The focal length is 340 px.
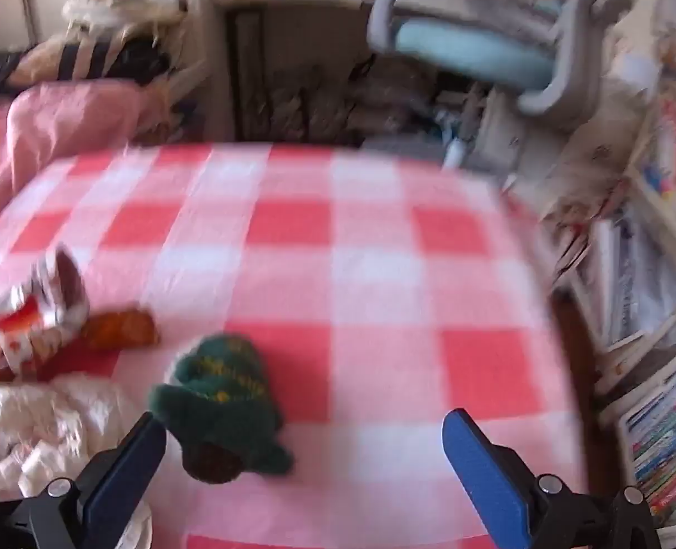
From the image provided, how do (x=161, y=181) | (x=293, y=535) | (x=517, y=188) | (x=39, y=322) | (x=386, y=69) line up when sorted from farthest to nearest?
(x=386, y=69) → (x=517, y=188) → (x=161, y=181) → (x=39, y=322) → (x=293, y=535)

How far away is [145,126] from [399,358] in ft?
1.800

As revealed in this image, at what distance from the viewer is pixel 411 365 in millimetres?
157

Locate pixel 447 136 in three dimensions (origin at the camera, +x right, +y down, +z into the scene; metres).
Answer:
(0.405, -0.509, 1.135)

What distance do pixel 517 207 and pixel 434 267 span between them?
166mm

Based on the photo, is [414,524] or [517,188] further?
[517,188]

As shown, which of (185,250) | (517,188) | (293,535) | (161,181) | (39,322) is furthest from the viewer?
(517,188)

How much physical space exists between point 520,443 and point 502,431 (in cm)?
1.1

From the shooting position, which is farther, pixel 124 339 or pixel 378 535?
pixel 124 339

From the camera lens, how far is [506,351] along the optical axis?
0.166 m

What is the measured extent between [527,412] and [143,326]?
7.66 inches

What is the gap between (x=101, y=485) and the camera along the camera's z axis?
56 millimetres

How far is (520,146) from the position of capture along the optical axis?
790 millimetres

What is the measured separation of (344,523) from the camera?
0.344 ft

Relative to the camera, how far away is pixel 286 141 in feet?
3.950

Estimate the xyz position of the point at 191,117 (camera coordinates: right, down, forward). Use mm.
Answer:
(-395, -460, 834)

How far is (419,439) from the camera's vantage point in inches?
5.18

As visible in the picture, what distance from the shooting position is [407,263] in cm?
20.4

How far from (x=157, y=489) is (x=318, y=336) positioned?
0.104 metres

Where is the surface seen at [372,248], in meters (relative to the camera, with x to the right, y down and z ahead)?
(0.022, -0.016, 0.212)

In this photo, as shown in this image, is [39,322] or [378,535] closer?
[378,535]

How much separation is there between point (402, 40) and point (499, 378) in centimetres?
57.6

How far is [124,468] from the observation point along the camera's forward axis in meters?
0.067
